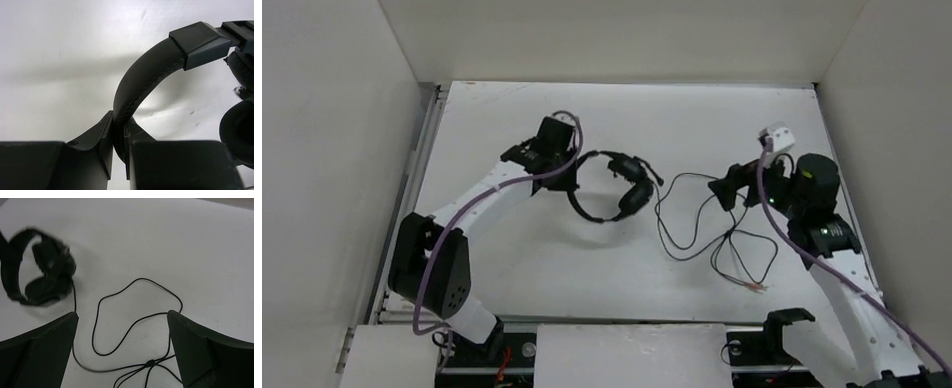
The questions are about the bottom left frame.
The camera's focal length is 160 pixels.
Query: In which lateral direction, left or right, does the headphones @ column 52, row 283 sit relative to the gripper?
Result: left
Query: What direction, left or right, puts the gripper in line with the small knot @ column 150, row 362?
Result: right
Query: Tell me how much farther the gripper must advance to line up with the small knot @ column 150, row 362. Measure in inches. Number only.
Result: 0.7
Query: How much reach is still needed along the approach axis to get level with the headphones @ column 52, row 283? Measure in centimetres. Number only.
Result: 10.7
